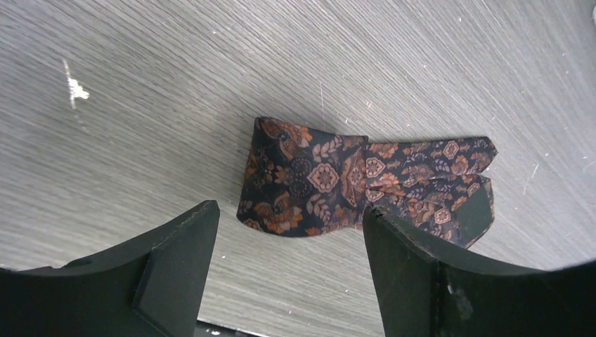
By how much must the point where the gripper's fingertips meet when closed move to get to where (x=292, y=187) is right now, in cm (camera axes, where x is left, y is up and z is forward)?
(-0.2, 1.1, 0.2)

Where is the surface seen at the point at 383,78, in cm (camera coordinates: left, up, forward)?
(-6.8, 7.2, 23.1)

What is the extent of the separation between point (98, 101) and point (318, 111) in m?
0.13

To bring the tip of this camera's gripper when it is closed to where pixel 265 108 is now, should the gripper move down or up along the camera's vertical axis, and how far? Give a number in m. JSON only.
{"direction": "up", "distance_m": 0.059}

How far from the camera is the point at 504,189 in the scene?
326mm

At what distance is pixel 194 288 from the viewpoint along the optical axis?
11.7 centimetres

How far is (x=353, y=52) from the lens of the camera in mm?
216

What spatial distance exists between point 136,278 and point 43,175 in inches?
4.88

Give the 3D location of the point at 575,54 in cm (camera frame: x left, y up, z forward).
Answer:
(-30.5, 12.8, 32.8)

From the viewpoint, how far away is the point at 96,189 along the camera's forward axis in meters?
0.17

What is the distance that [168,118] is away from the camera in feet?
0.57

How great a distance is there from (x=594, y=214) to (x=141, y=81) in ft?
1.90

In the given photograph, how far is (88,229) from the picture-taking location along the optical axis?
0.17 m

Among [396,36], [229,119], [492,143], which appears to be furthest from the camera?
[492,143]

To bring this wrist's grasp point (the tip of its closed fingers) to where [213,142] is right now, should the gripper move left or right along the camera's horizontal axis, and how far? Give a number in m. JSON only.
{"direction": "left", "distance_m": 0.047}

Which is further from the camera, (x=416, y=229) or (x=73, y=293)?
(x=416, y=229)

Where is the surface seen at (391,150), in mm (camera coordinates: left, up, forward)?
(-75, 17, 235)

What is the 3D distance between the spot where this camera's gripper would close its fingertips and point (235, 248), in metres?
0.08

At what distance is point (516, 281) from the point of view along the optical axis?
0.05 metres

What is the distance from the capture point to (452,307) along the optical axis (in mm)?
67

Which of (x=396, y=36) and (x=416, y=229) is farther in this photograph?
(x=396, y=36)

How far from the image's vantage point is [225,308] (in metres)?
0.21

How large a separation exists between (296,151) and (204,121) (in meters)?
0.07

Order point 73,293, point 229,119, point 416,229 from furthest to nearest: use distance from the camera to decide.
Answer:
point 229,119, point 416,229, point 73,293

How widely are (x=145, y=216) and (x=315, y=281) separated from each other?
137 millimetres

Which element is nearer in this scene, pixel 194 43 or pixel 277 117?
pixel 194 43

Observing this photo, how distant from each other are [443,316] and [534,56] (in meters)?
0.34
